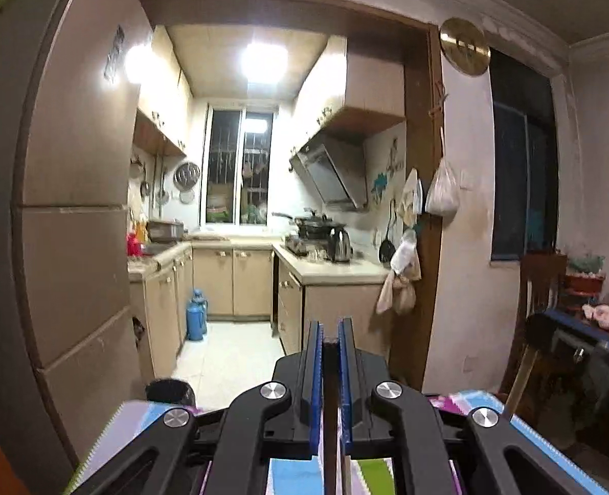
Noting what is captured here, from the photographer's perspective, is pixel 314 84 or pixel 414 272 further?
pixel 314 84

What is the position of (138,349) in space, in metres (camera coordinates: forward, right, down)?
(1.422, -0.875, 0.527)

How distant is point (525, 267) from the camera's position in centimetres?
151.1

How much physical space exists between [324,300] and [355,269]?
30.0 cm

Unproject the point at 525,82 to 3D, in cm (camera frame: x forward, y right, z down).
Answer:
(153.1, 148.4, -113.6)

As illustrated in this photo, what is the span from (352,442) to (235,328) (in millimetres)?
2943

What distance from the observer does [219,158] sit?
3.297m

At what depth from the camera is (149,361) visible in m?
1.447

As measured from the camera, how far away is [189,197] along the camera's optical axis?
3163 millimetres

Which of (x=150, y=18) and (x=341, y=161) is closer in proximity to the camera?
(x=150, y=18)

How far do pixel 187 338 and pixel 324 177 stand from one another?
1792 mm

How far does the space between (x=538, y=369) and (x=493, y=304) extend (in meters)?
0.491

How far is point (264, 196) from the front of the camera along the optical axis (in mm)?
3459

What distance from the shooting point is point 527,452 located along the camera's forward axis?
0.045 metres

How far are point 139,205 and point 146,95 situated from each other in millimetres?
1313

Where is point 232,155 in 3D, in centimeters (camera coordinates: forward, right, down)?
(332.9, -80.2, -101.0)

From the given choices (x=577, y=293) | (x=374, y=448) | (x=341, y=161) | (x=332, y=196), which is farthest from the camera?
(x=332, y=196)

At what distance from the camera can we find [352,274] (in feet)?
5.285

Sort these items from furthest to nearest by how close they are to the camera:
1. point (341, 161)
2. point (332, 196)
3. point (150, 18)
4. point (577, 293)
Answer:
point (332, 196)
point (341, 161)
point (577, 293)
point (150, 18)

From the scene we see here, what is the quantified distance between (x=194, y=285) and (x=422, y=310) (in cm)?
216.3

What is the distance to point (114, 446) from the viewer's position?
0.370 metres

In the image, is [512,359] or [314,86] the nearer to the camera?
[512,359]

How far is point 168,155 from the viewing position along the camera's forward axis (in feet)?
9.849
